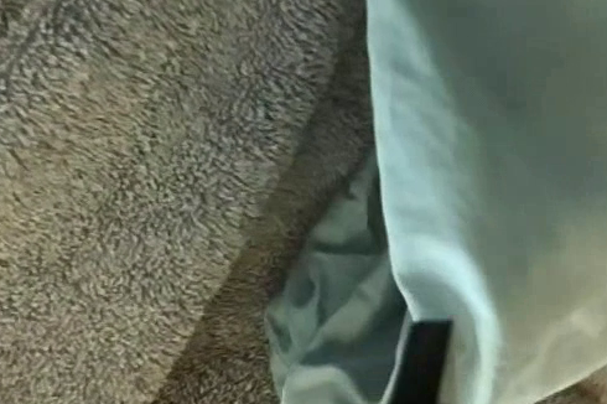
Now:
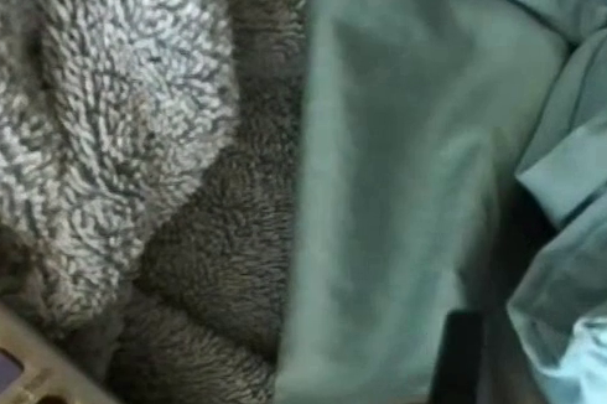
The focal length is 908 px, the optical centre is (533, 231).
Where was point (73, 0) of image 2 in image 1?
out of view
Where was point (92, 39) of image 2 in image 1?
out of view
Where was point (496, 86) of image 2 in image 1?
out of view
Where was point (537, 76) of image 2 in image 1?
out of view
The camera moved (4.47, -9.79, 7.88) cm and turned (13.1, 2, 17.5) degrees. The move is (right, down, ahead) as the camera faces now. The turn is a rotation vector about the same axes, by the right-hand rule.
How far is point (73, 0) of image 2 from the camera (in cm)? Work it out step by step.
Match in image 1: out of view, so can't triangulate
Depth by eye: about 15.7 cm
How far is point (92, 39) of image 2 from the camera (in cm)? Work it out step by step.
Match in image 1: out of view, so can't triangulate
Depth by eye: about 16.1 cm
